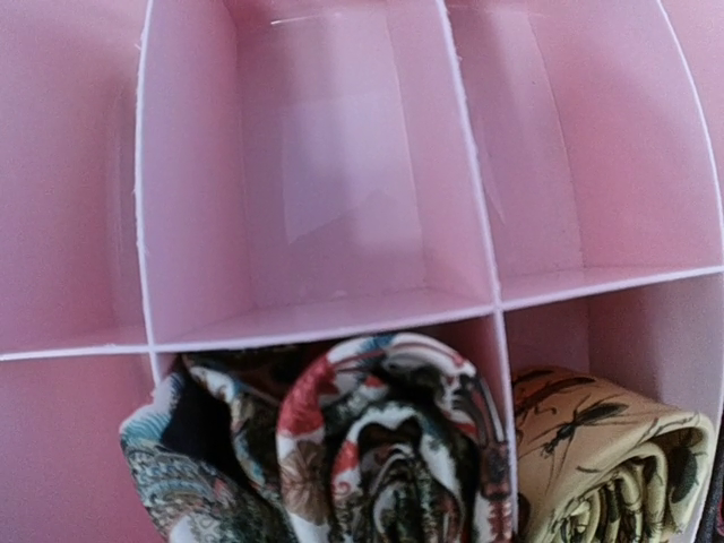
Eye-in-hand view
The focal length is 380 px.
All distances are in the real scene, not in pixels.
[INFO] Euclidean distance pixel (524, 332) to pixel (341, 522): 93mm
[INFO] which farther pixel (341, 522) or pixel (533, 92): Pixel (533, 92)
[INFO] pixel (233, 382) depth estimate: 61mm
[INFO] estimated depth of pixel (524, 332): 126mm
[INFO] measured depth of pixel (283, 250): 124mm
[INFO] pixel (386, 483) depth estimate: 58mm
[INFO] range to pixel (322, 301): 122mm
